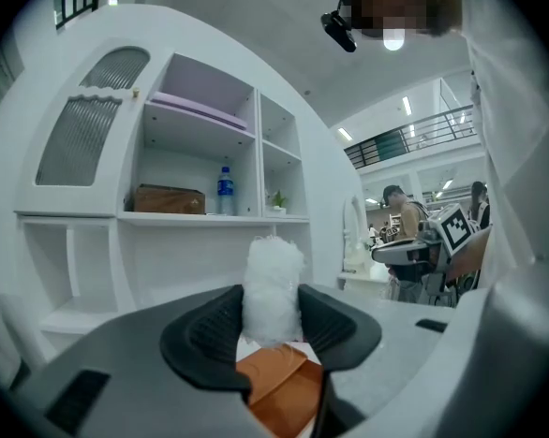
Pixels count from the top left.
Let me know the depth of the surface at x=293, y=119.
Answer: 72.0 cm
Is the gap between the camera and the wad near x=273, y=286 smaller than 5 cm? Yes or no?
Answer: no
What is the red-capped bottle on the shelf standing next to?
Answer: The bottle's cap is blue, not red, and it stands next to a brown box.
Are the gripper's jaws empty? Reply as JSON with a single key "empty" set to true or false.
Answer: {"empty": false}
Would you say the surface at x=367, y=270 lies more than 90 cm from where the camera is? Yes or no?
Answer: yes
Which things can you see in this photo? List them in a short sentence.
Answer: In view are a white fluffy wad held in black gripper jaws, a white shelving unit, a brown box, a bottle, a small green plant, a black-and-white square marker, an upper-level railing and some people in the background.
